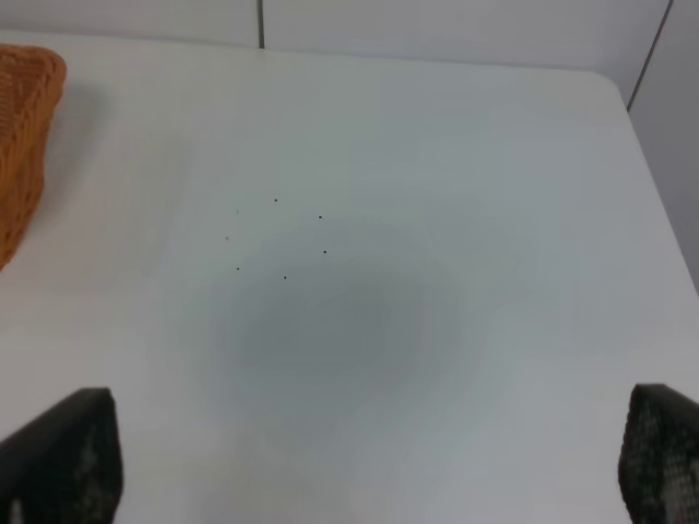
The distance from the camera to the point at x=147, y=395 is 42.1 centimeters.
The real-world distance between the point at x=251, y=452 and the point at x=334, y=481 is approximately 5.3 centimeters.
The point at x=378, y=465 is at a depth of 39.7 centimeters.
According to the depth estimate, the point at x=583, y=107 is 64.9 centimeters from the camera.
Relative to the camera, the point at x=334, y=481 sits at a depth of 38.9 centimeters.
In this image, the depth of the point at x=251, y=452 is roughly 39.8 centimeters.
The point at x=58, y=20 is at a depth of 69.4 centimeters.
